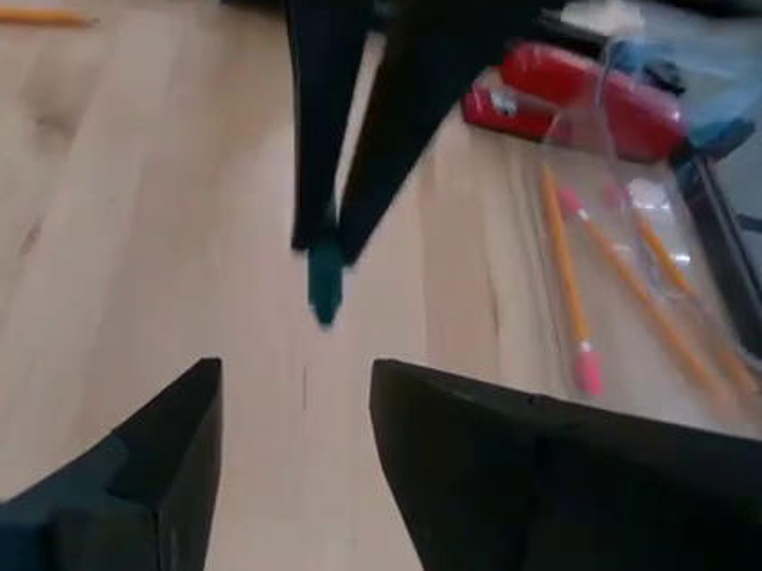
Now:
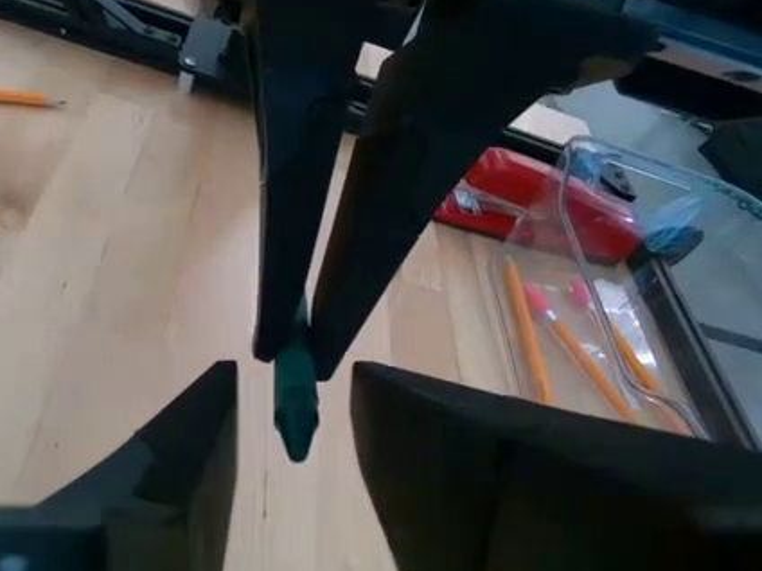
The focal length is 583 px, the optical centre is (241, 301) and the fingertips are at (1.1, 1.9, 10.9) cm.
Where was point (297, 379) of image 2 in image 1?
[327, 266]
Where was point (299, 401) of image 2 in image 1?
[328, 284]
